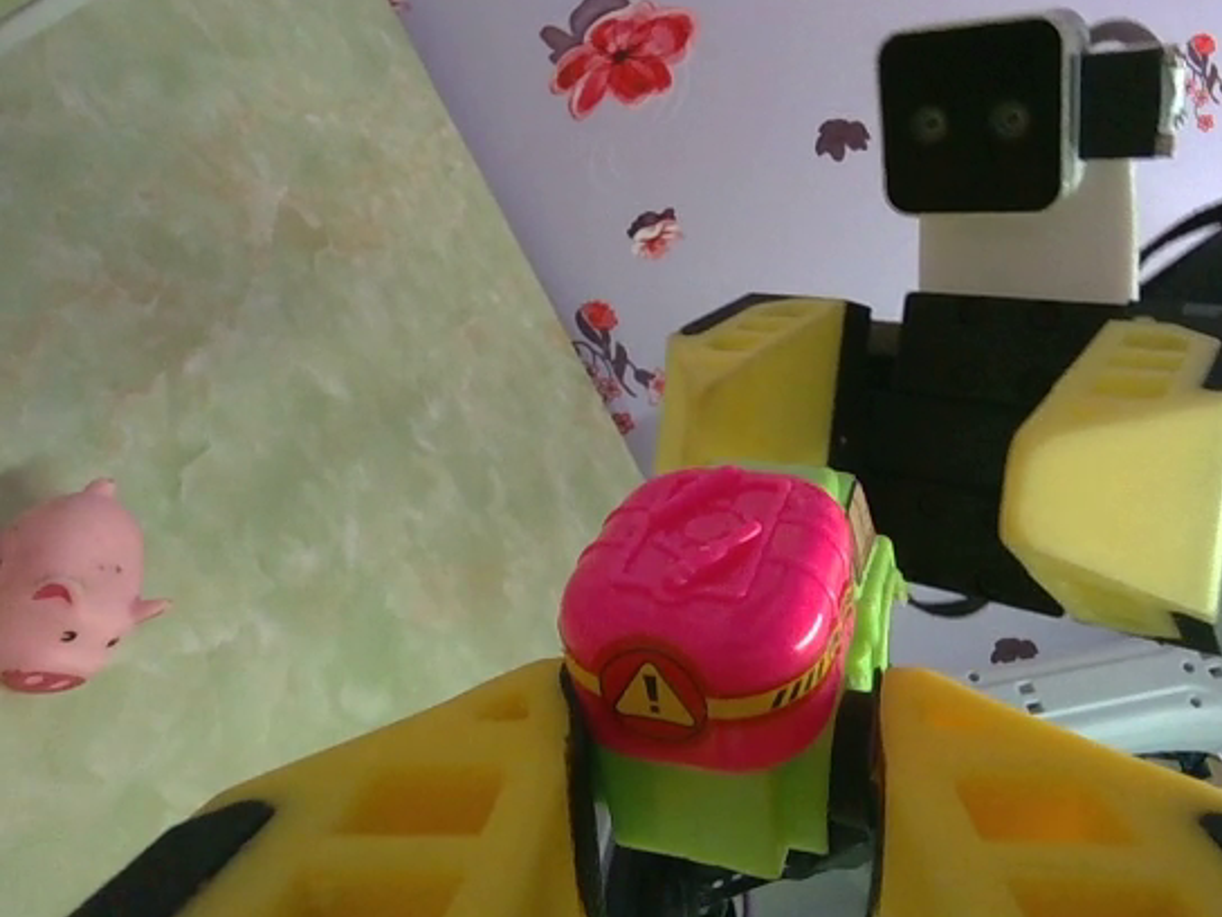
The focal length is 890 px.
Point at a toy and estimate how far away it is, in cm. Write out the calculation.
Position in the image: (73, 554)
Edges: (29, 508), (97, 670)
Apparent size = √((97 - 29)² + (670 - 508)²) = 176 px
Real size ≈ 4.3 cm
Distance = focal length × real size / apparent size = 890 × 4.3 / 176 = 21.7 cm
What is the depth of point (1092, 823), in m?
0.06
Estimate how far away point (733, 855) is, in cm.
8.3
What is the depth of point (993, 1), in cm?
65.4
